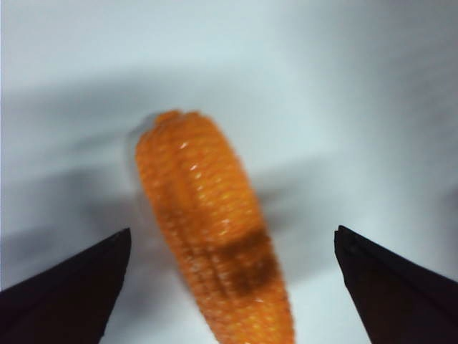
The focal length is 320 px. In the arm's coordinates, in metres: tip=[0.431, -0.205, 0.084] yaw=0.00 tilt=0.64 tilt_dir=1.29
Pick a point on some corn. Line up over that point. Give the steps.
Corn: pixel (215, 228)
Spot straight below the gripper: (224, 241)
Gap right in the picture ~ -0.004 m
Gap up in the picture ~ 0.005 m
Picture right, in the arm's axes = (cos(yaw), sin(yaw)) = (cos(0.00), sin(0.00)) = (1.000, 0.000)
Picture up, in the arm's axes = (-sin(yaw), cos(yaw)) = (0.000, 1.000)
Move = gap right * picture right + gap up * picture up = -0.004 * (1.000, 0.000) + 0.005 * (0.000, 1.000) = (-0.004, 0.005) m
New position = tip + move = (0.431, -0.205) + (-0.004, 0.005) = (0.427, -0.200) m
Length of the move = sqrt((-0.004)**2 + 0.005**2) = 0.006 m
Lined up before the move (within 0.02 m)? 0.006 < 0.02, so yes
